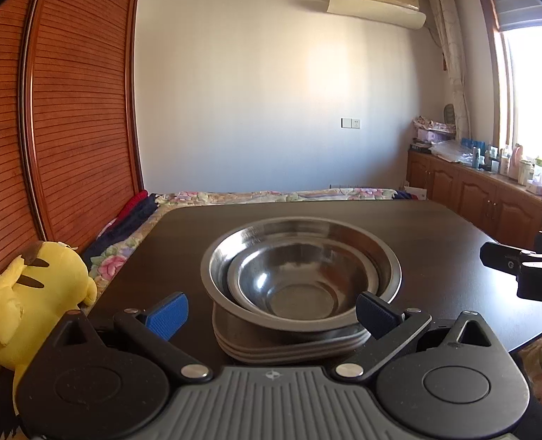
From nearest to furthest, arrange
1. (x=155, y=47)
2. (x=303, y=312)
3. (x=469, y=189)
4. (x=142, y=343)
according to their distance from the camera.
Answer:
(x=142, y=343), (x=303, y=312), (x=469, y=189), (x=155, y=47)

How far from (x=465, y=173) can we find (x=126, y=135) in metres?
2.025

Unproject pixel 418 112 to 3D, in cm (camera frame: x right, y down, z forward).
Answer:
(134.7, -100.8, 198.7)

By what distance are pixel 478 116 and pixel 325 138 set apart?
135.6cm

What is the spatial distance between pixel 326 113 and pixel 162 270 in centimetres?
204.9

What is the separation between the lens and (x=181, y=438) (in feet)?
0.115

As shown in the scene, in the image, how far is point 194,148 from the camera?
84.08 inches

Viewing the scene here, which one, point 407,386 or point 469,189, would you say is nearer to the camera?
point 407,386

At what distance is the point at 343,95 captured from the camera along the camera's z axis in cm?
197.7

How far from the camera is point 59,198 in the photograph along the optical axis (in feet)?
2.196

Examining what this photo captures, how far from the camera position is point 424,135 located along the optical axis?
1.866 meters

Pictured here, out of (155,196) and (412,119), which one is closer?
(155,196)

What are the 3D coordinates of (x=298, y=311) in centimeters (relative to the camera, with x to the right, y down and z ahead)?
(2.6, 8.6, 23.4)

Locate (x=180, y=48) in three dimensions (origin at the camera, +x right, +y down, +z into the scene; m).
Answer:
(-0.780, -1.487, 1.805)

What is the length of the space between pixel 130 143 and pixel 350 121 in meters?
1.716

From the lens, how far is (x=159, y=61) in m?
1.834

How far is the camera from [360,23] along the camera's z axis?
172.0 centimetres

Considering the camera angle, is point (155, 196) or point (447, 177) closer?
point (155, 196)

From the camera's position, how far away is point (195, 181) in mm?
2240

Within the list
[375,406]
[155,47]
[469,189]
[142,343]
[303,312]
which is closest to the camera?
[375,406]

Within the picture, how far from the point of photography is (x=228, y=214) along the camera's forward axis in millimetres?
531

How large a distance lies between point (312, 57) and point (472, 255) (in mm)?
2081

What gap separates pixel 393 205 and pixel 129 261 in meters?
0.550
